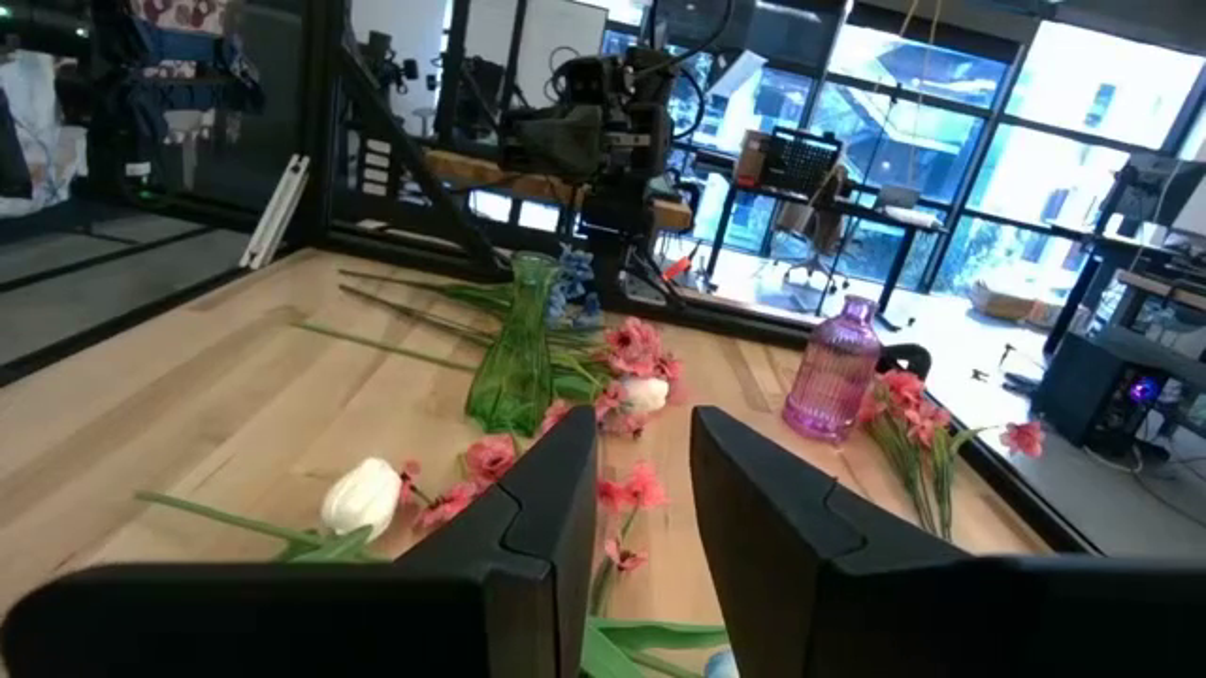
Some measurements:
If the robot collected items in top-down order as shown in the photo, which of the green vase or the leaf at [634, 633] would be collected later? The leaf.
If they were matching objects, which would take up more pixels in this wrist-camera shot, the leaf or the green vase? The leaf.
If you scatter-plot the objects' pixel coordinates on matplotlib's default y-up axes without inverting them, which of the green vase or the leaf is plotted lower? The green vase.
